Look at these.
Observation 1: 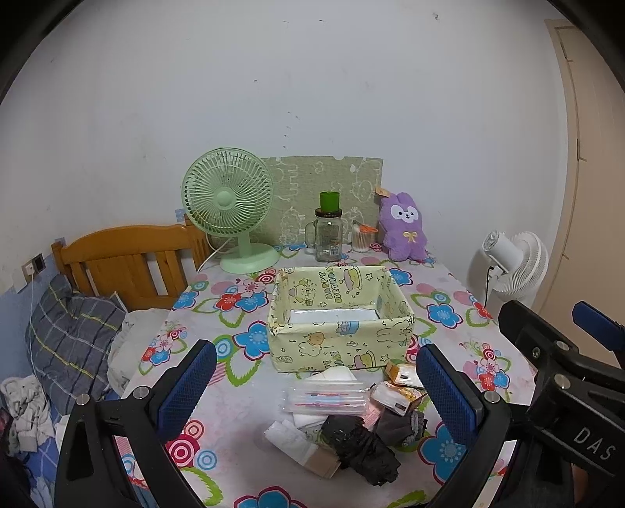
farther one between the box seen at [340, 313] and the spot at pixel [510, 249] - the spot at pixel [510, 249]
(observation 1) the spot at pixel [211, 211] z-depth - 0.485 m
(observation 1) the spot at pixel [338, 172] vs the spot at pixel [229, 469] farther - the spot at pixel [338, 172]
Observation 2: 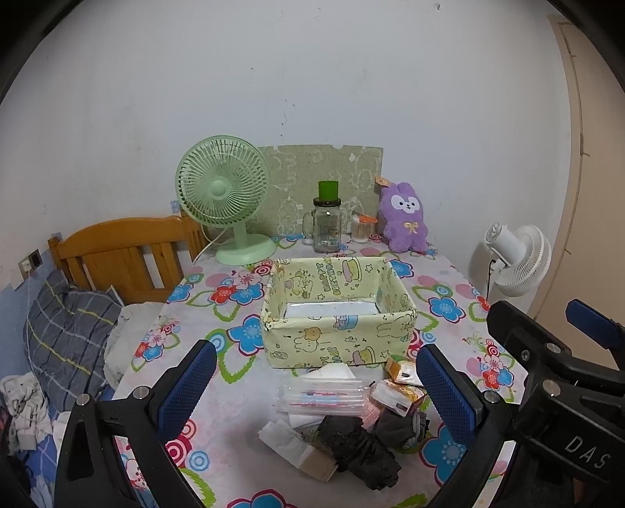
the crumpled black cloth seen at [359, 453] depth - 0.187 m
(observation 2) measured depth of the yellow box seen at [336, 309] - 0.416 m
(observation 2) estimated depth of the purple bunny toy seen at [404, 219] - 0.620 m
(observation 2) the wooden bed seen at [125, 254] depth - 0.701 m
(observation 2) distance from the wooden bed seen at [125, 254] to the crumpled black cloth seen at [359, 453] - 0.952 m
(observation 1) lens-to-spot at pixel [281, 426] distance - 0.241 m
